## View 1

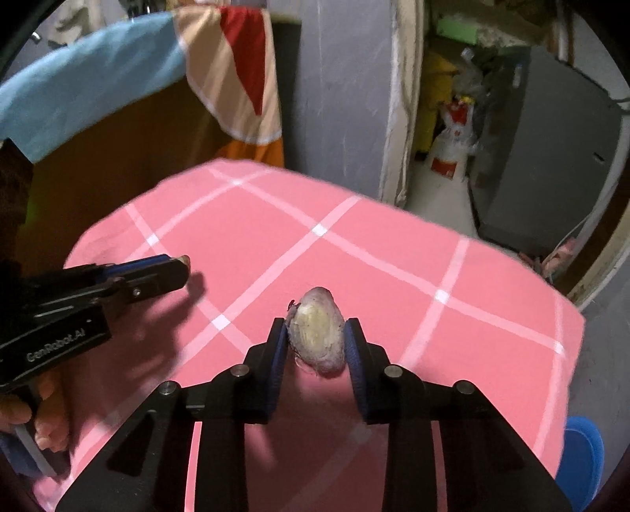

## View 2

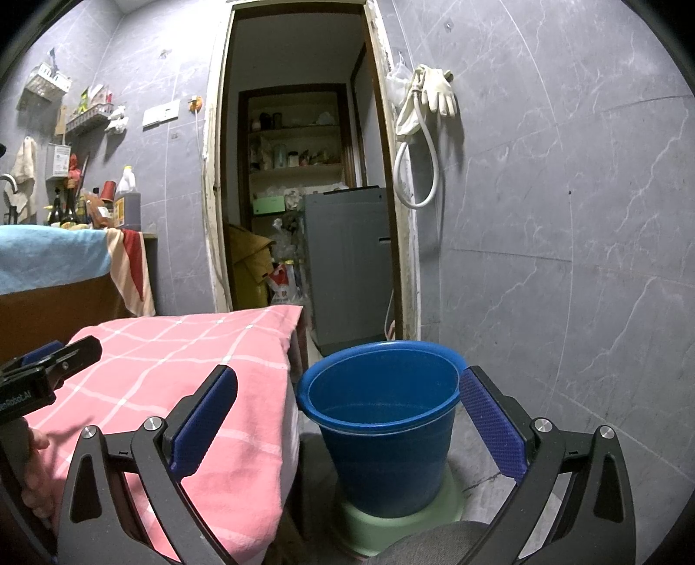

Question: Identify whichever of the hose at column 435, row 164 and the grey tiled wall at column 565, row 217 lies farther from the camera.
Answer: The hose

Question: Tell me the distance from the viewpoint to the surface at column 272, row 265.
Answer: 182.8 cm

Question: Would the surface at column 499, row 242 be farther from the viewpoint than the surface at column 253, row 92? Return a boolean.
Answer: False

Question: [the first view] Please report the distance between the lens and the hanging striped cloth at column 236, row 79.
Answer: 29.3 cm

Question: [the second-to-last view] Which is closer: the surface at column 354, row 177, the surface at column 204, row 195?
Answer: The surface at column 204, row 195

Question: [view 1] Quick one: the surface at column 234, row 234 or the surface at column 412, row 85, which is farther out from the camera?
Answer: The surface at column 412, row 85

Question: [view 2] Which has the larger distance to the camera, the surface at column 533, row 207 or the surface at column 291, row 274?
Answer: The surface at column 291, row 274

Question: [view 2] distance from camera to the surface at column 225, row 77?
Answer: 78.3 cm

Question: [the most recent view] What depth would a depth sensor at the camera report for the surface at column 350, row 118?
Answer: 193.3 cm

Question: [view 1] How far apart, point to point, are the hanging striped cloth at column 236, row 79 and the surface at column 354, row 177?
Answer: 38.9 cm

